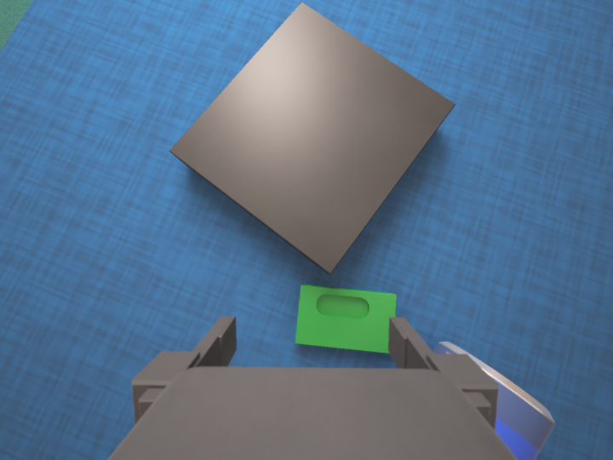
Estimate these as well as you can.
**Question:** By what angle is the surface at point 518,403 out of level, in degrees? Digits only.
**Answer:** 11

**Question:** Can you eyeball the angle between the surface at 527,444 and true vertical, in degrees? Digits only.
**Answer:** 78

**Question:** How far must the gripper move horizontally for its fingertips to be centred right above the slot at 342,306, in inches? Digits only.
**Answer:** 1

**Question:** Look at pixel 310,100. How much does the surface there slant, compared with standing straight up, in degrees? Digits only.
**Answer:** 90

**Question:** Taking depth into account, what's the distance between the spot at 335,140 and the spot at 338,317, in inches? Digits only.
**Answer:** 6

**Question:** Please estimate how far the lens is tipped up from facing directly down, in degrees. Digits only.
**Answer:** 8

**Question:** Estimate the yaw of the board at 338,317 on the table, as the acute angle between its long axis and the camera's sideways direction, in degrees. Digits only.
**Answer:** 6

